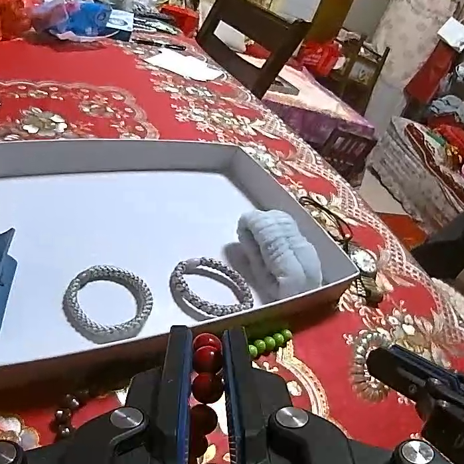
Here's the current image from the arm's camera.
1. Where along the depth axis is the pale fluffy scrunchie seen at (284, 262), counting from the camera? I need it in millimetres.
It's roughly 323 mm from the lens.
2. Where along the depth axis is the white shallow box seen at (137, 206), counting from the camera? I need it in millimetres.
It's roughly 366 mm from the lens.
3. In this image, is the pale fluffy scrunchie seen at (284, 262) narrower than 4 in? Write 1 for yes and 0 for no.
1
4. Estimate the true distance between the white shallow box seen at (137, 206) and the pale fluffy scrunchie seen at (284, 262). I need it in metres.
Somewhere around 0.141 m.
